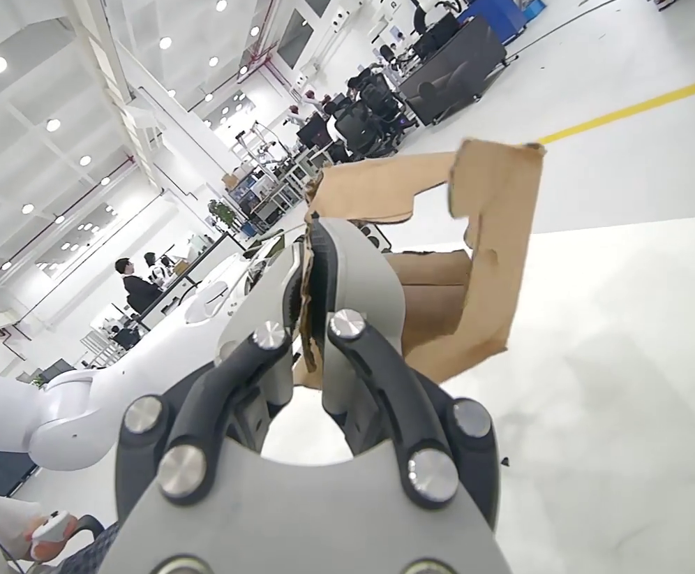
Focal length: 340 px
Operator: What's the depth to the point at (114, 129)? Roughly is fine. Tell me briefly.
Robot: Looks like 497 cm.
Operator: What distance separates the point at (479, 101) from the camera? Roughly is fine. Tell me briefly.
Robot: Its depth is about 250 cm.
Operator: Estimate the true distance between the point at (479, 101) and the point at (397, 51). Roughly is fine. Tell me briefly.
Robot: Looks like 83 cm.
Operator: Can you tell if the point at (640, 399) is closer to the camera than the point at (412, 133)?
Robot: Yes
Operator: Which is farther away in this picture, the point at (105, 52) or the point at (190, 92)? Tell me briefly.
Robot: The point at (190, 92), it's more distant.
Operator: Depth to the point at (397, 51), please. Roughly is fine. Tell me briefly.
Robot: Somewhere near 257 cm.
